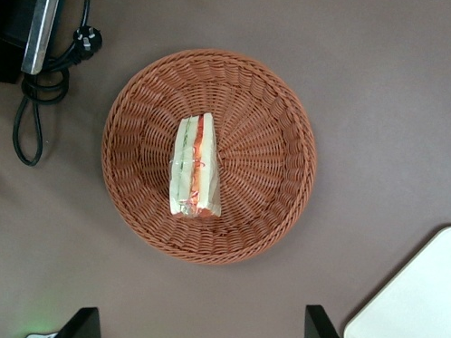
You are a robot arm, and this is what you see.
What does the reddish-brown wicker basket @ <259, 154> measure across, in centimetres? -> 29.0 centimetres
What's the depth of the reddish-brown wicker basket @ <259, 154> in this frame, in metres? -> 0.506 metres
